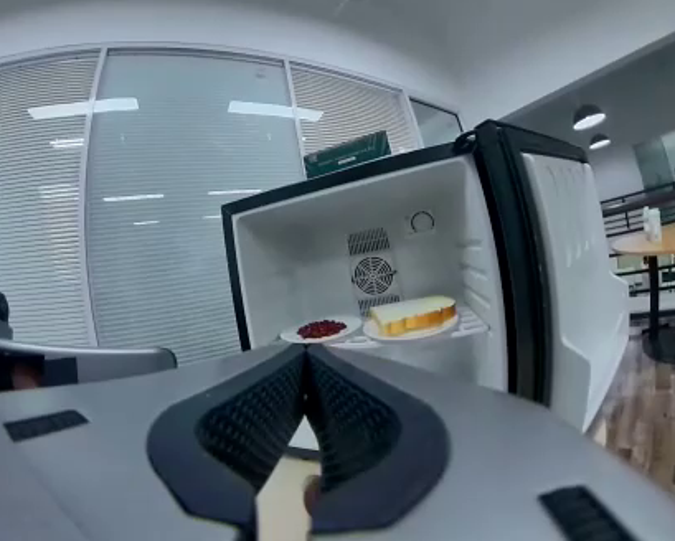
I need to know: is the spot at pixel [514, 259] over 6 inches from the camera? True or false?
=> true
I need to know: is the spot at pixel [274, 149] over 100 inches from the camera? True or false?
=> false
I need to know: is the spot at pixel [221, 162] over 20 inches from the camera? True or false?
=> true
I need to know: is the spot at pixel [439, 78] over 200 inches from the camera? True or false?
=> false
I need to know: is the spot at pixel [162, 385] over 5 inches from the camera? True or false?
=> false
